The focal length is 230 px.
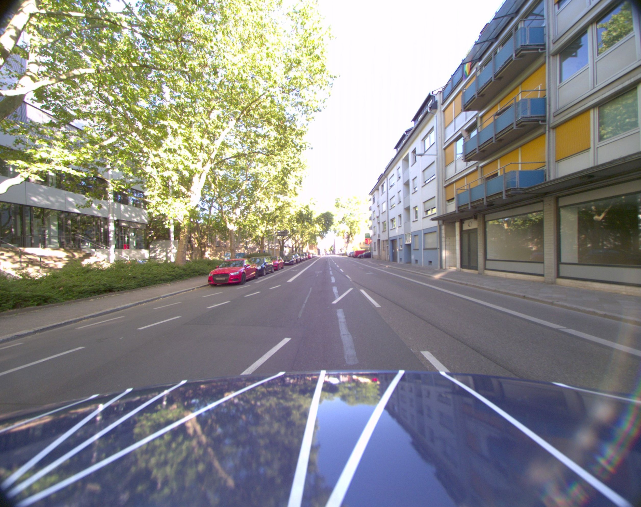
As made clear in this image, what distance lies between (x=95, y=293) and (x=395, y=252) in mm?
28811

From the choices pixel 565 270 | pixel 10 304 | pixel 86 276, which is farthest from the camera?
pixel 86 276

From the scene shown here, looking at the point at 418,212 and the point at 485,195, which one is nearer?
the point at 485,195

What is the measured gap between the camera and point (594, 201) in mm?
7415

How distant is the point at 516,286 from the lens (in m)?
9.49

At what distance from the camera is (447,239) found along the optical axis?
16682 mm

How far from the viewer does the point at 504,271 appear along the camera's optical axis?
11.3m

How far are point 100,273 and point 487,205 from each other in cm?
1801

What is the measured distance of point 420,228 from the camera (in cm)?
2136

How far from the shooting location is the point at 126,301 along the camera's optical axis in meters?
9.03

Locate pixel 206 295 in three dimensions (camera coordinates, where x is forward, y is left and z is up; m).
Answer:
(10.43, 5.05, -1.86)

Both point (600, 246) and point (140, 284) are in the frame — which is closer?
point (140, 284)

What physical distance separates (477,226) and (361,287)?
823cm

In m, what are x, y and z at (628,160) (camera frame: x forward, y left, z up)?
(6.64, -9.01, 2.71)

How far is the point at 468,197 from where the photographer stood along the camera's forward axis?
1169 cm

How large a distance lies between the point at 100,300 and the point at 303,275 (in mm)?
11101

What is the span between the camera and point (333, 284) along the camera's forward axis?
11.9m

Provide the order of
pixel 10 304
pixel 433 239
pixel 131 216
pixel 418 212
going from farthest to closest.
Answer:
pixel 131 216 → pixel 418 212 → pixel 433 239 → pixel 10 304

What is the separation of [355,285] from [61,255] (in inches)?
729

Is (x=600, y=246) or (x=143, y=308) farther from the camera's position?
(x=600, y=246)

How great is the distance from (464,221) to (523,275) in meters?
5.23

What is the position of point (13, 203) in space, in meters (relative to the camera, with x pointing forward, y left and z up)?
(16.29, 21.06, 3.39)

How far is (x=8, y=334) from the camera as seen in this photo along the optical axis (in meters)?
5.45
